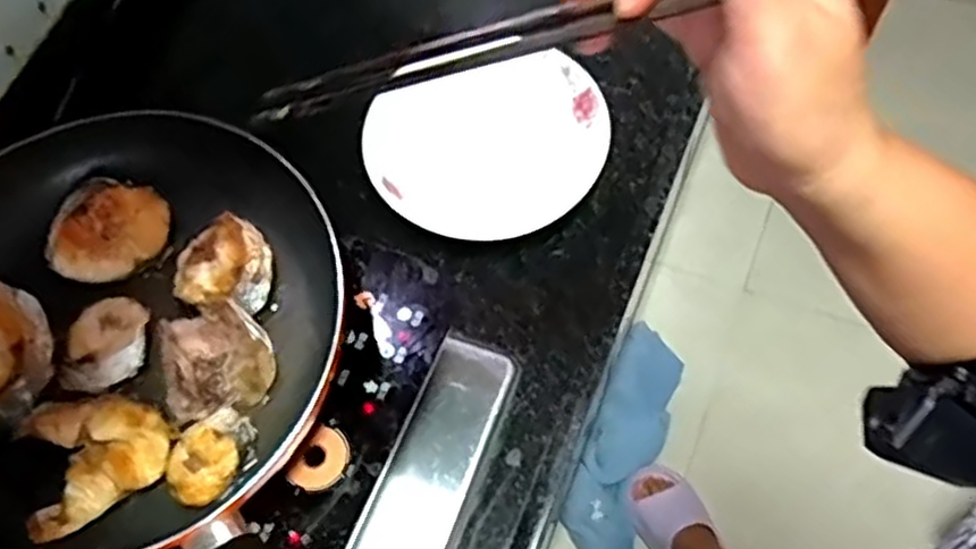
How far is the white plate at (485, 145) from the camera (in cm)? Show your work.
Edges: (360, 145), (611, 145)
Actual span ≈ 20.5 cm
Apparent span = 611 - 360 = 251 px
Focal length ≈ 810 px
Depth = focal length * actual span / apparent span = 810 * 20.5 / 251 = 66.2 cm
